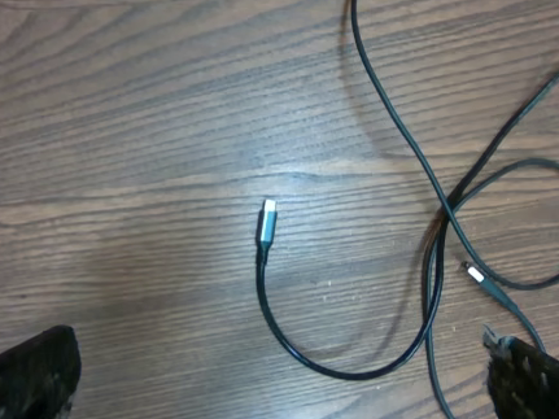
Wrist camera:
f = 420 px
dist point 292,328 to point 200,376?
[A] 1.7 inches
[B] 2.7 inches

B

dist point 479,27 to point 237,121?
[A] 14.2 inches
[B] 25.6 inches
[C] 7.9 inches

C

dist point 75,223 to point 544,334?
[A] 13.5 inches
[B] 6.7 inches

A

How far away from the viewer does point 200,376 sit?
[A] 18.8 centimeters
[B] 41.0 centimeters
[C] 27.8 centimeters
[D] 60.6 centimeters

C

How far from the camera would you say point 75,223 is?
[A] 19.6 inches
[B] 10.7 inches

B

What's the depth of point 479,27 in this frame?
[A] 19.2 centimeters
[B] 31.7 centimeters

B

